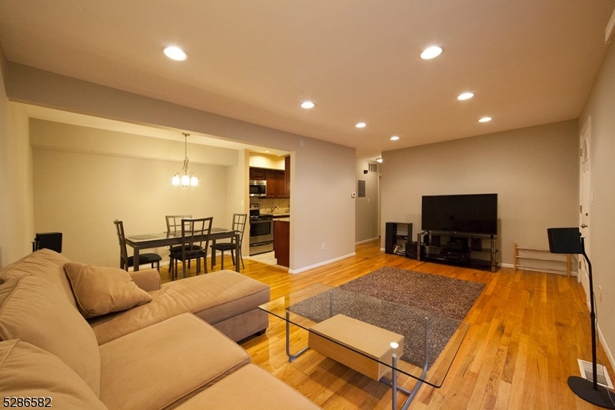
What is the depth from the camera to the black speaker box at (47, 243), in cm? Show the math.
Edges: (32, 242), (62, 242)
True span parallel to the image plane ~ 29.6 cm
Span in the image = 62 - 32 = 30 px
Focal length ~ 250 px
Distance = focal length * true span / span in the image = 250 * 29.6 / 30 = 246.7 cm
